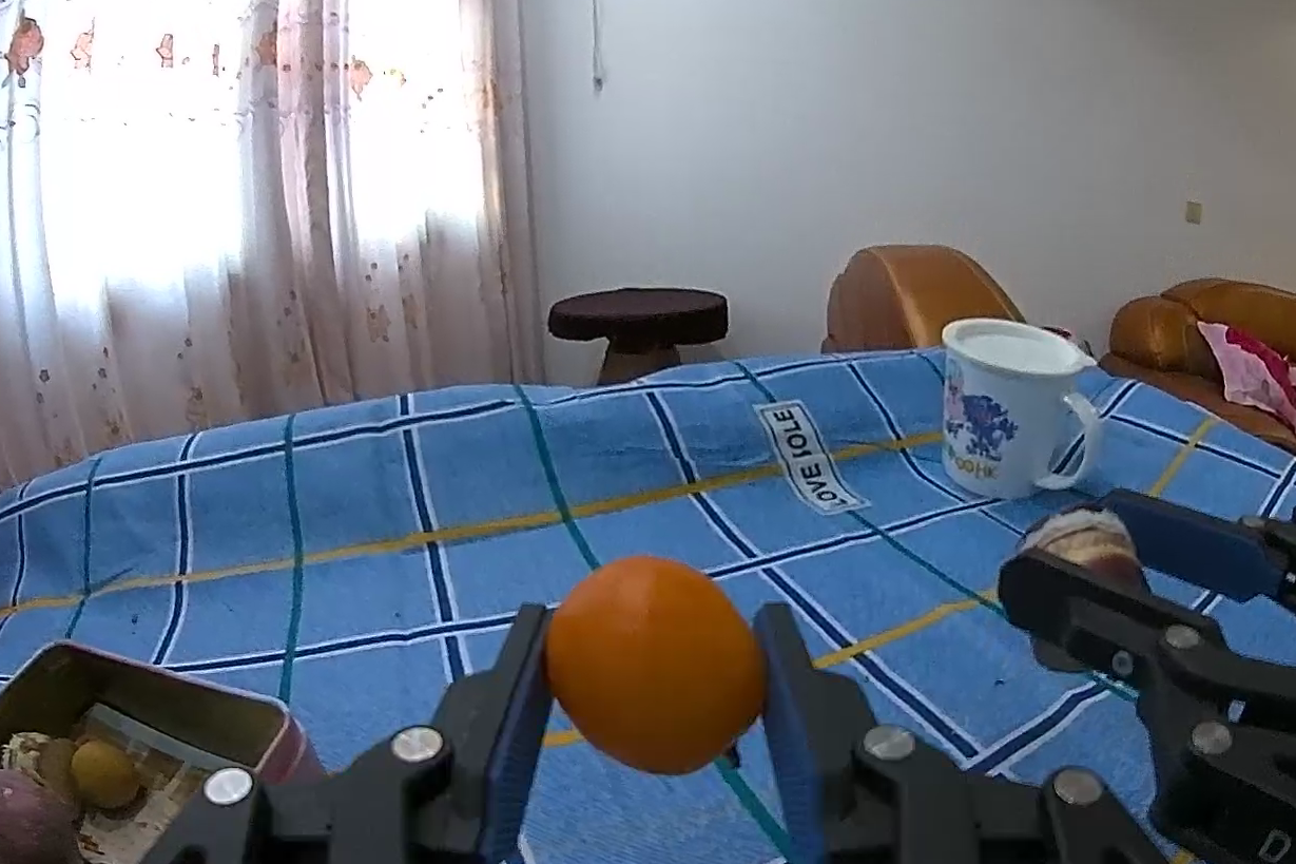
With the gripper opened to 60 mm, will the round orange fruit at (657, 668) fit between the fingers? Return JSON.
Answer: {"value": true}
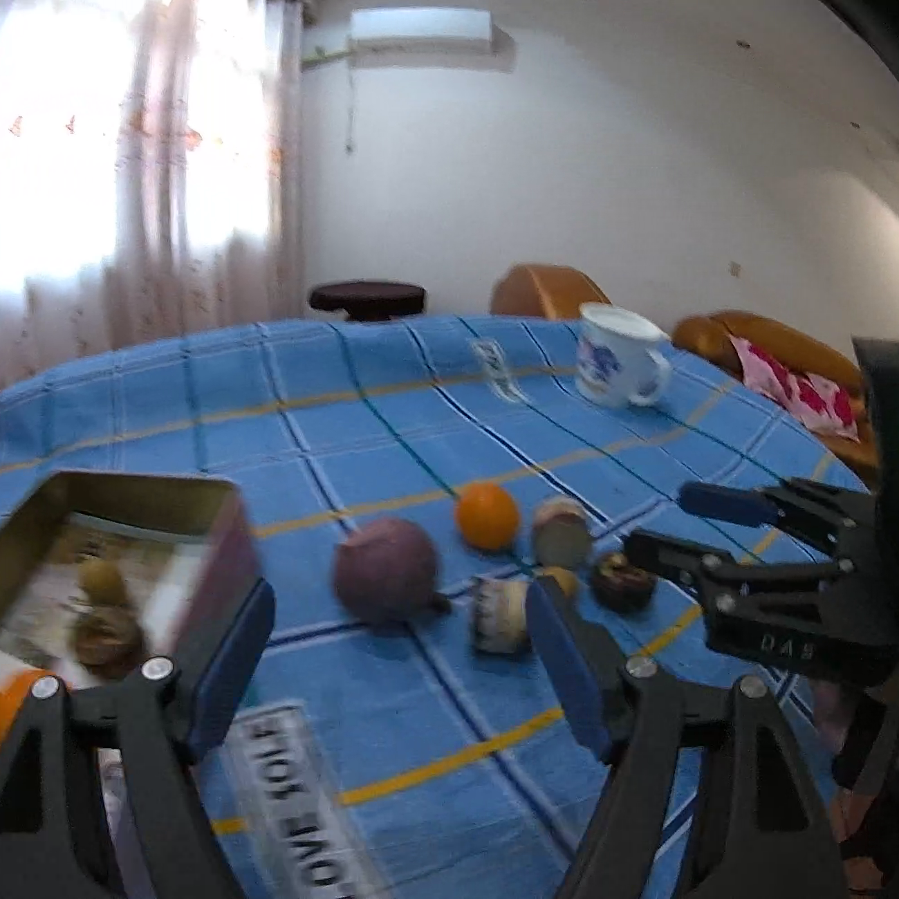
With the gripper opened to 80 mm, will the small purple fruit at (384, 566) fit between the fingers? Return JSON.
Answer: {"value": true}
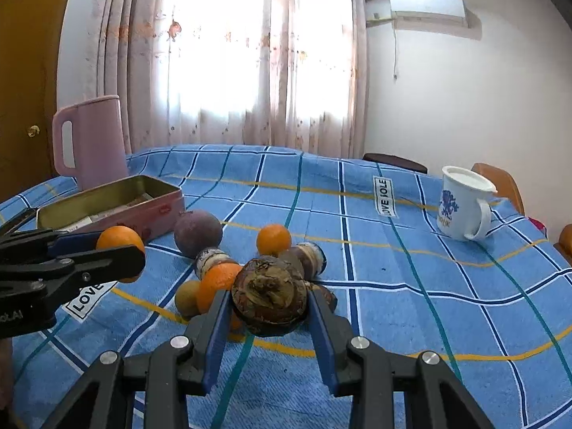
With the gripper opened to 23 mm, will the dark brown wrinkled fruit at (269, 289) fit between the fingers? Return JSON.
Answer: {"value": false}
